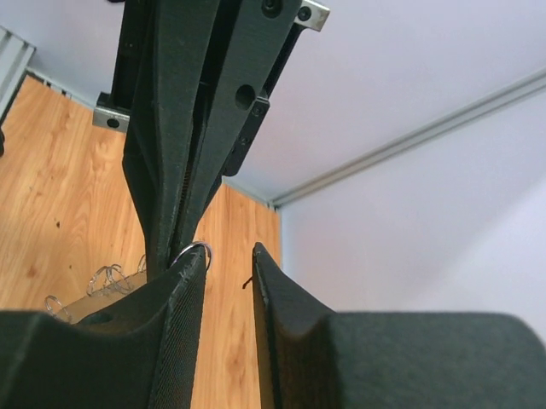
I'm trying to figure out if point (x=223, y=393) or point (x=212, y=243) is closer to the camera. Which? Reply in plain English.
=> In this photo, of point (x=223, y=393) and point (x=212, y=243), the one closer to the camera is point (x=223, y=393).
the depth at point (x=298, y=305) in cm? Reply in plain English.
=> The distance between the lens and point (x=298, y=305) is 8.4 centimetres.
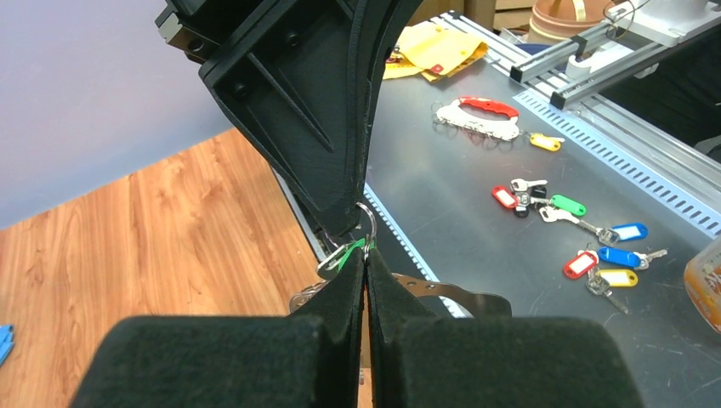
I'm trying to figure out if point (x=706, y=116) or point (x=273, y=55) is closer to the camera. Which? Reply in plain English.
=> In this photo, of point (x=706, y=116) and point (x=273, y=55), the one closer to the camera is point (x=273, y=55).
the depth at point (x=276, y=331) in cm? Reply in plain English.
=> The distance between the lens and point (x=276, y=331) is 3.4 centimetres.
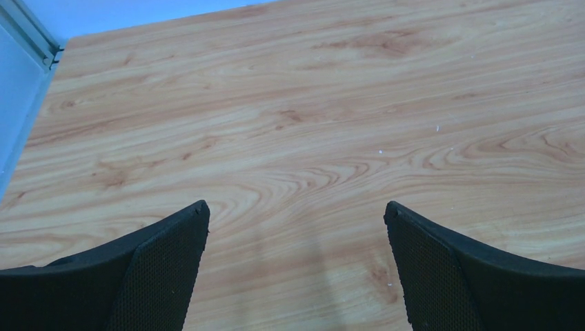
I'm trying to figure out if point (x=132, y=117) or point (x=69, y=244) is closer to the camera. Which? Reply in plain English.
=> In this photo, of point (x=132, y=117) and point (x=69, y=244), the one closer to the camera is point (x=69, y=244).
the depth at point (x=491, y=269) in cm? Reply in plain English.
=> The distance between the lens and point (x=491, y=269) is 6.9 centimetres.
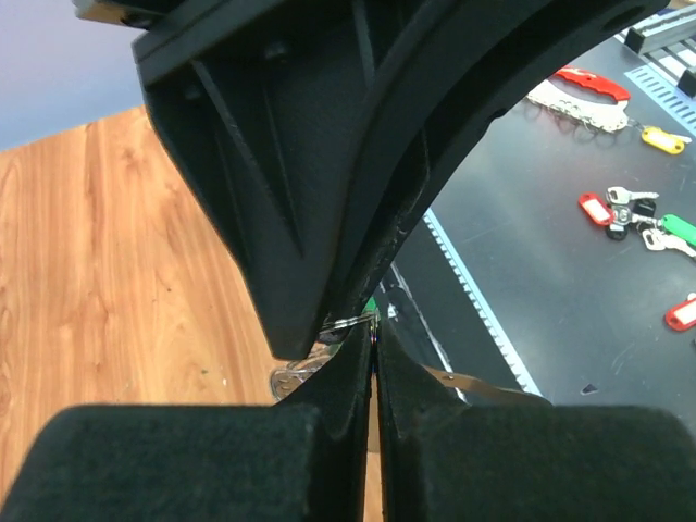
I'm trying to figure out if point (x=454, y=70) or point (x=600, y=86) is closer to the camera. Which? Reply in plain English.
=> In this photo, of point (x=454, y=70) and point (x=600, y=86), the one closer to the camera is point (x=454, y=70).
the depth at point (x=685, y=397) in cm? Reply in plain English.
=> The distance between the lens and point (x=685, y=397) is 38.9 centimetres.
